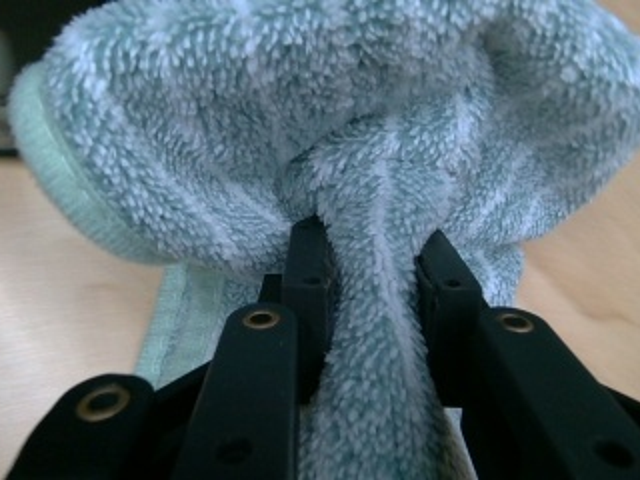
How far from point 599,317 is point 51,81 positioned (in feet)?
0.53

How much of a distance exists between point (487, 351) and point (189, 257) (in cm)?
6.0

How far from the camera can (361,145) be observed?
0.309ft

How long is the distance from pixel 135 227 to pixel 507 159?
81 mm

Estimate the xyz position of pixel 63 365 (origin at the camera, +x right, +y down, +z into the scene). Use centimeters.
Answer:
(-6.3, 3.1, 10.6)

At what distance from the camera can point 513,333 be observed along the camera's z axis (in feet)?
0.22

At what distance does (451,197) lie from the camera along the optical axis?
0.318 ft

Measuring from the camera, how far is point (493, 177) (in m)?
0.10

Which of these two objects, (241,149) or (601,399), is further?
(241,149)

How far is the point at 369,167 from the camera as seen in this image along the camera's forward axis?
0.09 m

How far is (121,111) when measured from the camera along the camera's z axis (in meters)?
0.08

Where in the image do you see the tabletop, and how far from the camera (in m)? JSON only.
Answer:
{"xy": [25, 291], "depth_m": 0.110}

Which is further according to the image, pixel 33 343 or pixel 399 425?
pixel 33 343

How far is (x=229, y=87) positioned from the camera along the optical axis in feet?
0.26

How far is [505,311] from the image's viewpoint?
7.5 centimetres

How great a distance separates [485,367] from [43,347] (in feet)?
0.33

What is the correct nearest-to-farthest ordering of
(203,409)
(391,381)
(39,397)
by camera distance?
(203,409) → (391,381) → (39,397)

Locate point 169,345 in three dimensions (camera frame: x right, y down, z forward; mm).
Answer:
(-34, 24, 98)
